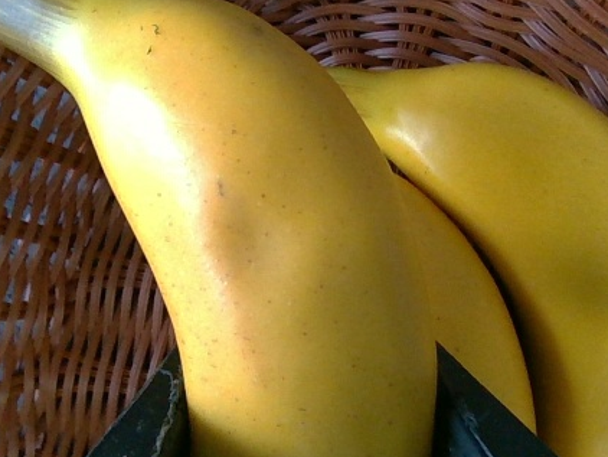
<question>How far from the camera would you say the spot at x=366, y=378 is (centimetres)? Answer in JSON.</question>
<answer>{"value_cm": 7.3}</answer>
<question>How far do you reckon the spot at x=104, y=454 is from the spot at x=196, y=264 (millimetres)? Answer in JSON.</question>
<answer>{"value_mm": 26}</answer>
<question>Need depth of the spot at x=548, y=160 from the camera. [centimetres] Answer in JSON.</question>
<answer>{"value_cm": 12.0}</answer>
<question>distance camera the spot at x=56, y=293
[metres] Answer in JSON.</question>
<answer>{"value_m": 0.167}</answer>
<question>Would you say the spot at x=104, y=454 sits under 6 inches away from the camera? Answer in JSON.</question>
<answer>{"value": true}</answer>
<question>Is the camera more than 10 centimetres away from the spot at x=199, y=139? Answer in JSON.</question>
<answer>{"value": false}</answer>
